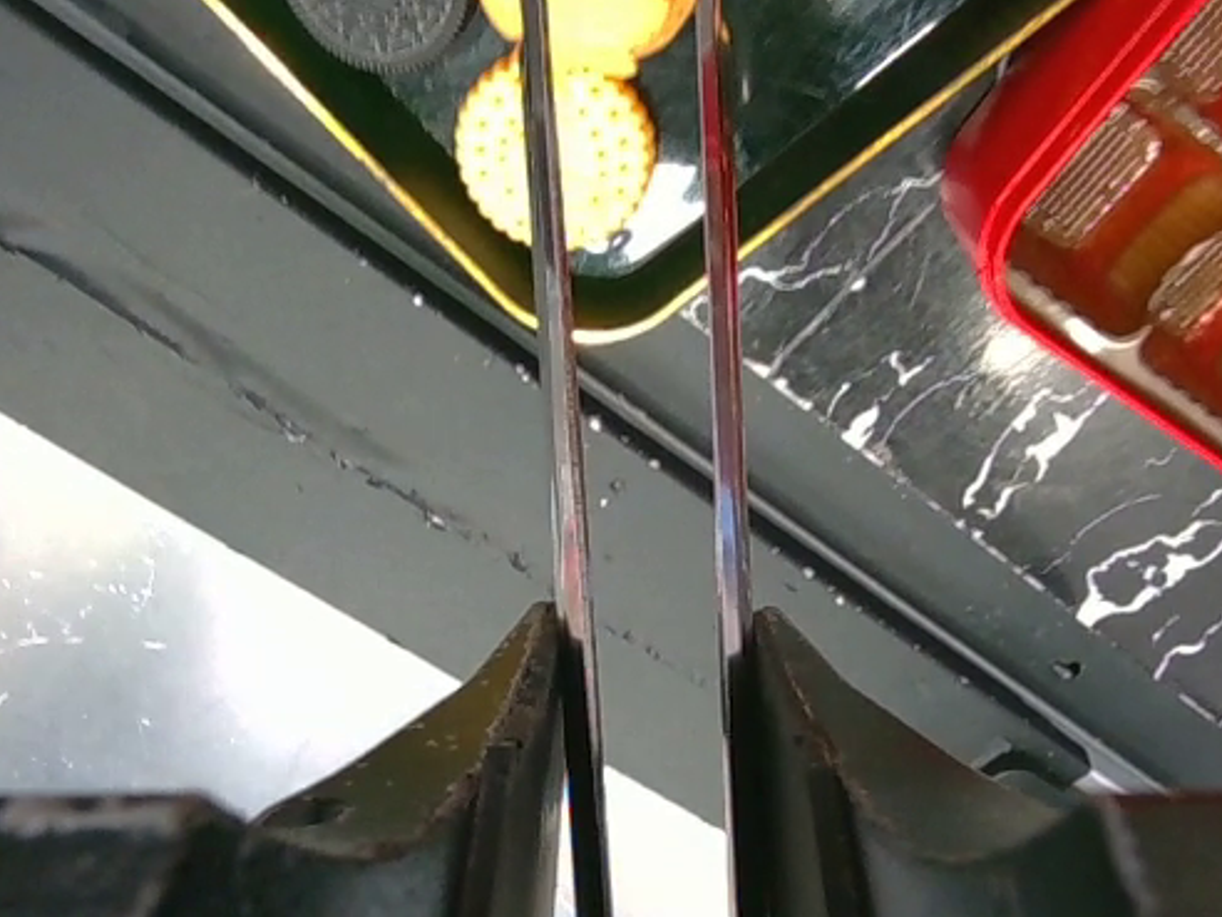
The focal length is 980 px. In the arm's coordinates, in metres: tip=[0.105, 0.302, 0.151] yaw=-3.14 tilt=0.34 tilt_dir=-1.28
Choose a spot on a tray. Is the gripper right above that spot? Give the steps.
Tray: at (858, 41)
Where the gripper would land: (717, 308)
Gap right in the image ≈ 0.032 m
Gap up in the image ≈ 0.068 m
Image right, in the arm's axes = (cos(yaw), sin(yaw)) = (cos(-3.14), sin(-3.14)) = (-1.000, -0.002)
Image up, in the arm's axes = (-sin(yaw), cos(yaw)) = (0.002, -1.000)
Move = gap right × image right + gap up × image up = 0.032 × (-1.000, -0.002) + 0.068 × (0.002, -1.000) = (-0.032, -0.068) m
Target = tip + move = (0.105, 0.302) + (-0.032, -0.068) = (0.073, 0.234) m
Distance to move = √((-0.032)² + (-0.068)²) = 0.075 m
Lined up (within 0.02 m)? 0.075 ≥ 0.02, so no
